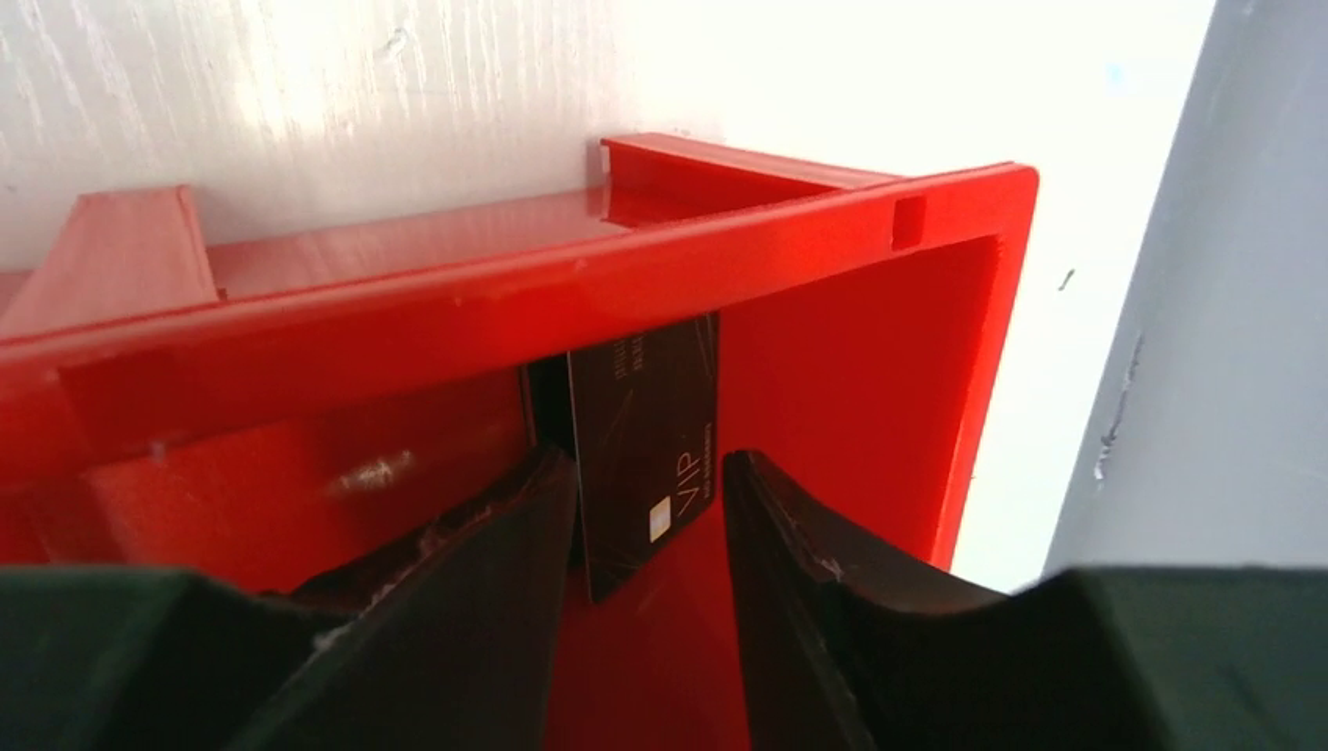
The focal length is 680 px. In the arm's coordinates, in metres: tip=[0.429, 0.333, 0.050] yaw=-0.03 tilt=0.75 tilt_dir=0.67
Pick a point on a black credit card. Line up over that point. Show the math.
Black credit card: at (642, 399)
Going straight down, the gripper lands at: (622, 437)
Error right in the picture ≈ 0.007 m
Error up in the picture ≈ 0.007 m
Picture right, in the arm's axes = (cos(yaw), sin(yaw)) = (cos(-0.03), sin(-0.03)) = (1.000, -0.030)
Picture up, in the arm's axes = (-sin(yaw), cos(yaw)) = (0.030, 1.000)
Move = error right × picture right + error up × picture up = 0.007 × (1.000, -0.030) + 0.007 × (0.030, 1.000) = (0.007, 0.007) m
Target = tip + move = (0.429, 0.333) + (0.007, 0.007) = (0.436, 0.340) m
Length of the move = √(0.007² + 0.007²) = 0.010 m
Lined up to begin with (within 0.02 m)? 0.010 < 0.02, so yes
